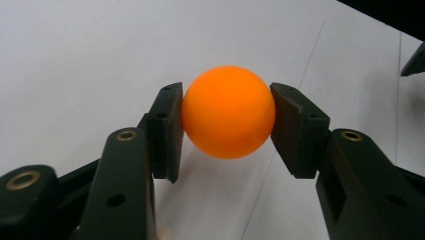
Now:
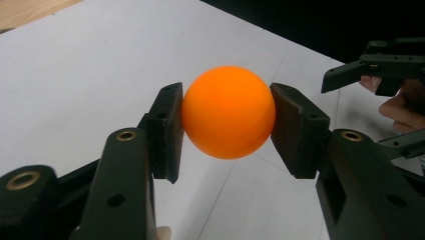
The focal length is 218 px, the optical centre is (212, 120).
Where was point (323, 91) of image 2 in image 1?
[404, 74]
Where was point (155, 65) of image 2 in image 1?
[152, 23]
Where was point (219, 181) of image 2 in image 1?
[244, 204]
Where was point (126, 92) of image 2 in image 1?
[108, 61]
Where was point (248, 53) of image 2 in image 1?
[279, 12]
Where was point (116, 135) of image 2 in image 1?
on the gripper
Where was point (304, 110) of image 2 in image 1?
on the gripper
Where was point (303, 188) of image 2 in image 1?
hidden
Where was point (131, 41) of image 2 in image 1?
out of view
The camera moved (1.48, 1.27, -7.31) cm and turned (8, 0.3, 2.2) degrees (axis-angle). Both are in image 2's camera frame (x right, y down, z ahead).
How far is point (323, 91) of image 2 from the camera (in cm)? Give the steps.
Same point in image 1: (404, 74)
Lens distortion: small
With the camera's turn undone = (404, 74) rotated by (-8, -0.3, -2.2) degrees = (397, 98)
Shift in x = 397 − 323 = 74 px
Pixels from centre = 397 − 212 = 185 px
Depth = (focal length × move right − pixels from centre × move ahead) / shift = (218 × 1.48 − 185 × (-7.31)) / 74 = (322.64 − (-1352.35)) / 74 = 1674.99 / 74 = 22.6 cm
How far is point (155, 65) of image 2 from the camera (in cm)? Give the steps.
Same point in image 1: (152, 23)
Lens distortion: small
With the camera's turn undone = (152, 23) rotated by (-8, -0.3, -2.2) degrees = (151, 60)
Shift in y = 60 − 65 = -5 px, too small to triangulate
Estimated depth ≈ 27.0 cm
